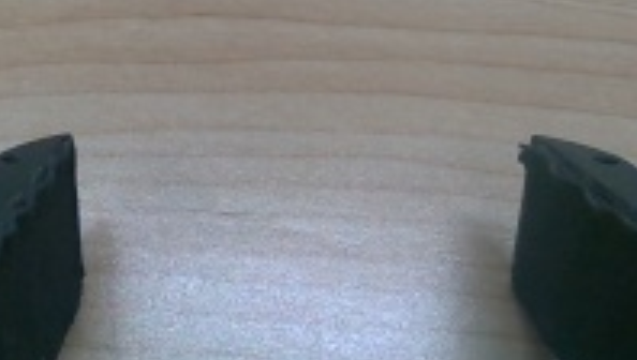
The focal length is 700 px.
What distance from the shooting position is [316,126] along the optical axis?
127mm

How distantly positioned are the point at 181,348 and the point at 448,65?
72 mm

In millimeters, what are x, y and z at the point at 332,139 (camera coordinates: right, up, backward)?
(2, 7, -126)

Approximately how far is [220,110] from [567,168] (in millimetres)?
62

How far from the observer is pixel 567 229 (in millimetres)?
87

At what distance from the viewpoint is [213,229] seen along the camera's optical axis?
0.12m

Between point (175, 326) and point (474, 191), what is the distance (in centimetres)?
5.6

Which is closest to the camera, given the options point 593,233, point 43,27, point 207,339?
point 593,233

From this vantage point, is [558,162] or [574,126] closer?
[558,162]

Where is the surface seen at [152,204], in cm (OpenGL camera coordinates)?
(-2.8, -0.4, -11.7)

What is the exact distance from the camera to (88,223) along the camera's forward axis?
114 millimetres

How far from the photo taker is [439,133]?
12.9cm

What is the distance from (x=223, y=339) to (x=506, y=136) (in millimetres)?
62

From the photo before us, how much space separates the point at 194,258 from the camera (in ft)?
0.37

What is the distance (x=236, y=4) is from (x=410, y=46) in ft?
0.12

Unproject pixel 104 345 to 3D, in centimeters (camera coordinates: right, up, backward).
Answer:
(-3.3, -2.6, -10.6)

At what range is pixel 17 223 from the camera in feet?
0.23

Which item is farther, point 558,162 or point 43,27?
point 43,27

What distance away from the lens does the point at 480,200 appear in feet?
0.41

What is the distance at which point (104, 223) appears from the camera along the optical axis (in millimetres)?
115

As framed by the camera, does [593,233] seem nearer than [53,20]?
Yes

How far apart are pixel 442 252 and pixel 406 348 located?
18 mm

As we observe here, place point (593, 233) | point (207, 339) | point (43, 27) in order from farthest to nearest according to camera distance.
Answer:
point (43, 27), point (207, 339), point (593, 233)
